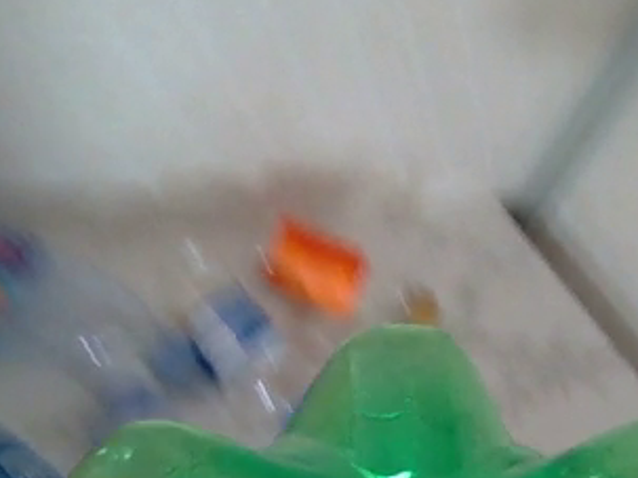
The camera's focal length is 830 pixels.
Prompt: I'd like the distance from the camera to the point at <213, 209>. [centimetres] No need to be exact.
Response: 71cm

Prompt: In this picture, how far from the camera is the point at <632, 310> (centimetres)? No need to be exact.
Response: 85cm

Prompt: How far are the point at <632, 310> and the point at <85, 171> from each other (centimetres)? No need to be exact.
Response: 57cm

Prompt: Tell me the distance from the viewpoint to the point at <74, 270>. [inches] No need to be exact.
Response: 23in

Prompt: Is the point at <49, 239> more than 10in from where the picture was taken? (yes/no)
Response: yes

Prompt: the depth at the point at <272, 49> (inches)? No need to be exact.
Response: 24in

